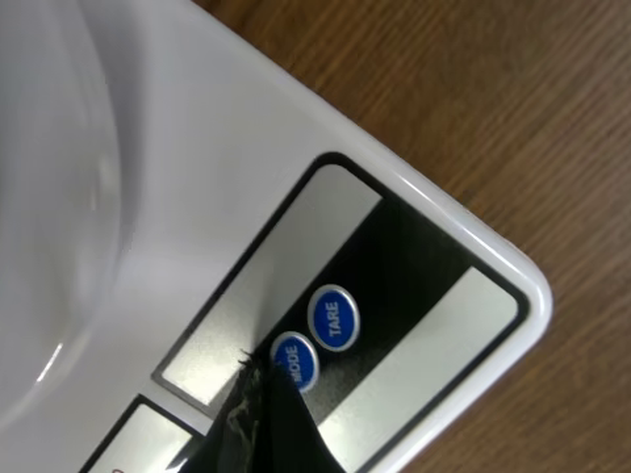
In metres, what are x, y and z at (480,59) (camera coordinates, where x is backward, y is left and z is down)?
(-0.100, -0.037, -0.040)

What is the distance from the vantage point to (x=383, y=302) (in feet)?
0.305

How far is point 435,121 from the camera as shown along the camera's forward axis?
10.3 cm

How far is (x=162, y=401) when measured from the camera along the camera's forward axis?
0.332 ft

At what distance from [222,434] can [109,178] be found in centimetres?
5.5

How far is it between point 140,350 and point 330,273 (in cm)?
4.9

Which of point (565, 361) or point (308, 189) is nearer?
point (308, 189)

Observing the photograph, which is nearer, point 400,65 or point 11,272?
point 11,272

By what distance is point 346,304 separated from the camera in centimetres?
9.3

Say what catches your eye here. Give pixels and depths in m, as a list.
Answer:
- blue MODE button (293, 359): 0.097 m
- white scale (404, 210): 0.088 m
- TARE button (331, 317): 0.094 m

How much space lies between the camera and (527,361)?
11.1 centimetres

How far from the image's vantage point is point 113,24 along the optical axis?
0.272ft

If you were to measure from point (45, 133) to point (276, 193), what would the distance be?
0.153 feet

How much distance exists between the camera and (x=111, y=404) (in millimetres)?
102

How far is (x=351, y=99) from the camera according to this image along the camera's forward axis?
104 mm

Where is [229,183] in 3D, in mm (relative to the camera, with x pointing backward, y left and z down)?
(-88, 18, -11)

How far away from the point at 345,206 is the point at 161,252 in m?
0.041
